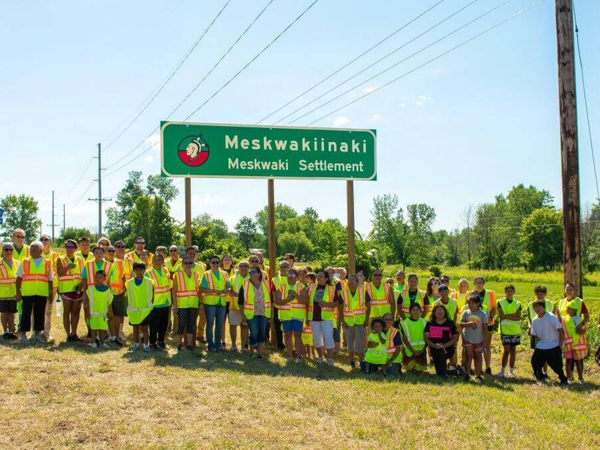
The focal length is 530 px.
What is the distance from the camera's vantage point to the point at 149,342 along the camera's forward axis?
9.65 meters

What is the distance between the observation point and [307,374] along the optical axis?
868 centimetres

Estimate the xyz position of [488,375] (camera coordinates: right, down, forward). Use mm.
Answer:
(3422, 2727, 9708)

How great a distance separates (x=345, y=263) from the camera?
26.7 m

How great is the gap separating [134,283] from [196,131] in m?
3.95

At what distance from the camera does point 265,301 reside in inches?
394

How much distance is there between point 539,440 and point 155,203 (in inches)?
1621

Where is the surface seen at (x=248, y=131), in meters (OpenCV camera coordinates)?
(-1.17, -2.11, 11.93)

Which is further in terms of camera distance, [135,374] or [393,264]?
[393,264]

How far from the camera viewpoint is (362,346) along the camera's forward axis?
9.84 m

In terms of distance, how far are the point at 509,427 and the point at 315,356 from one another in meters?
4.55

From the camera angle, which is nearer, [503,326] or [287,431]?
[287,431]

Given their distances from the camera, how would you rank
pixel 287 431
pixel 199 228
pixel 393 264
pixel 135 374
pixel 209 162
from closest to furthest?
pixel 287 431, pixel 135 374, pixel 209 162, pixel 199 228, pixel 393 264

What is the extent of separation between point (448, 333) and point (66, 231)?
246ft

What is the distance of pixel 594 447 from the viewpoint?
6025 mm

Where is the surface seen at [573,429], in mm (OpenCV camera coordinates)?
(3335, 2496, 6530)

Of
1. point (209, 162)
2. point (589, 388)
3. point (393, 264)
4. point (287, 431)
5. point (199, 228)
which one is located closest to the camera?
point (287, 431)

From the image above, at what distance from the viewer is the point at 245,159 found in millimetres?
11916

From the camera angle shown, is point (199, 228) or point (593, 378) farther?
point (199, 228)

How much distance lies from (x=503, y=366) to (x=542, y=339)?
0.86m

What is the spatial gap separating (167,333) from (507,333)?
23.3 ft

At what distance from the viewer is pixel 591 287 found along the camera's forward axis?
4956 centimetres

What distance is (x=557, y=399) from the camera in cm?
806
